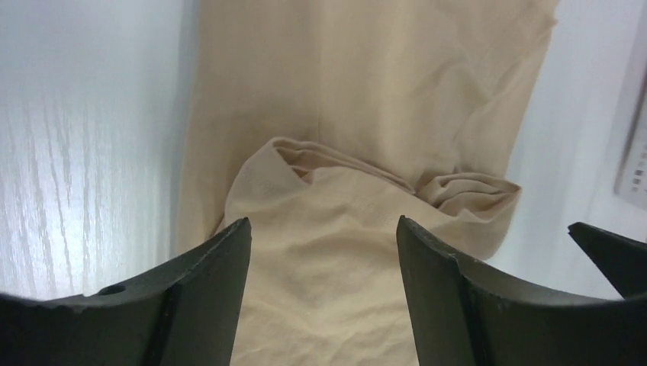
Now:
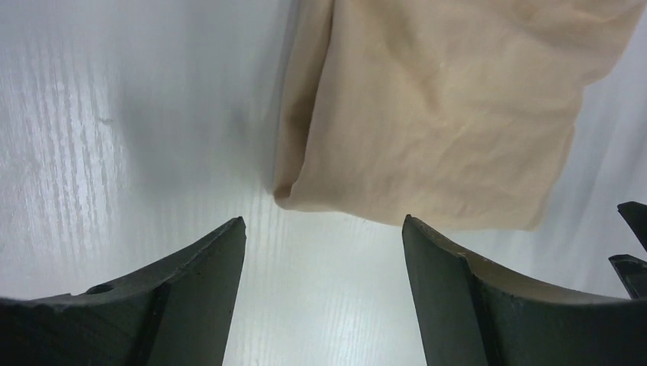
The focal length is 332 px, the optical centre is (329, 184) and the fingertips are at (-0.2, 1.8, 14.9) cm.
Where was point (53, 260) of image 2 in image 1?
out of view
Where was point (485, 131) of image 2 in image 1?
[374, 329]
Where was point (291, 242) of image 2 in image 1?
out of view
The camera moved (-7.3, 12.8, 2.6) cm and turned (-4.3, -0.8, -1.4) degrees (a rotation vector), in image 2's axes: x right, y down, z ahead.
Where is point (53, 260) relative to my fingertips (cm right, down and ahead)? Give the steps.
Same point in image 1: out of view, so can't triangulate
Depth by eye ~ 15.0 cm
Right of the camera ~ -12.7 cm
Down from the camera ~ 3.5 cm
Offset = (right, down, depth) - fingertips = (-12.7, 3.5, 15.0) - (-0.2, 1.8, 14.9) = (-12.5, 1.7, 0.1) cm
Would closing now pinch that exact spot? no
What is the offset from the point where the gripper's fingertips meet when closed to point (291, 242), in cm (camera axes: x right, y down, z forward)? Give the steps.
Same point in image 1: out of view, so can't triangulate
Depth by eye ~ 20.4 cm
Right of the camera = (x - centre x) * depth / focal length = (291 - 329) * 20.4 / 332 = -2.3 cm
Down from the camera = (y - centre y) * depth / focal length = (242 - 184) * 20.4 / 332 = 3.6 cm
Offset = (right, down, depth) - fingertips = (-2.3, 3.6, 20.4) - (-0.2, 1.8, 14.9) = (-2.1, 1.8, 5.5) cm
Would closing now pinch that exact spot? no
